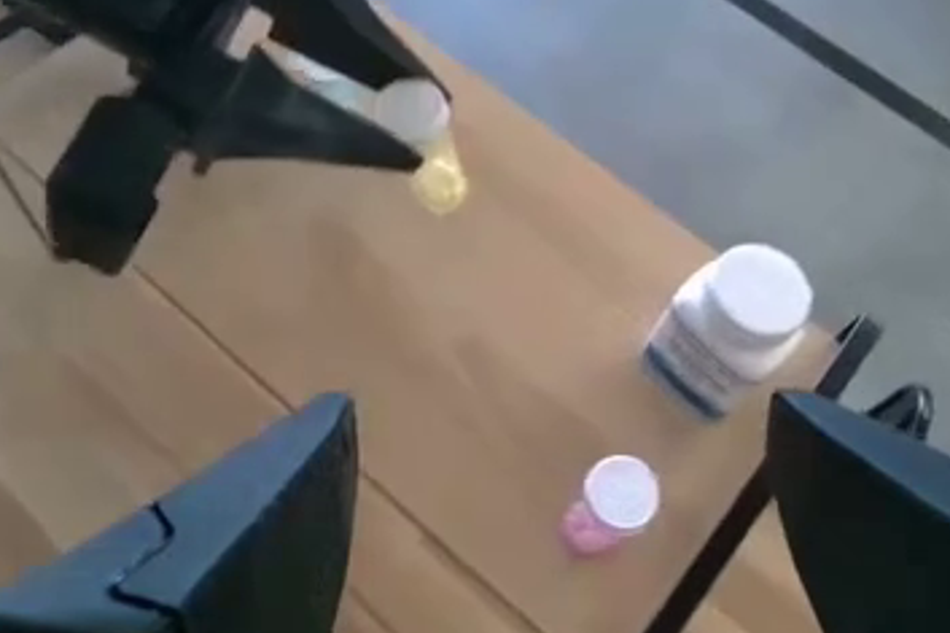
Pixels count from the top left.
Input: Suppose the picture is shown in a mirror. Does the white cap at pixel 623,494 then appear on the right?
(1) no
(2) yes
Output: 1
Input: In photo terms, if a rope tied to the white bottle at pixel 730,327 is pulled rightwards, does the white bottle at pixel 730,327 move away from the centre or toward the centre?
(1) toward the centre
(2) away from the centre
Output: 2
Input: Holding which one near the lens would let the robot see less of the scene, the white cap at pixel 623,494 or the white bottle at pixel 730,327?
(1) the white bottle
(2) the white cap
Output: 1
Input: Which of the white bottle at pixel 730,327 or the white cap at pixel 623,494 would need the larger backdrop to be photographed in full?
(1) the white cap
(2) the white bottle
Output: 2
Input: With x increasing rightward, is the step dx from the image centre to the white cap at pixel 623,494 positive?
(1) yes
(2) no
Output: 1
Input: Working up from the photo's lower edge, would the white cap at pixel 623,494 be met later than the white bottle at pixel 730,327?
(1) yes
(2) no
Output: 2
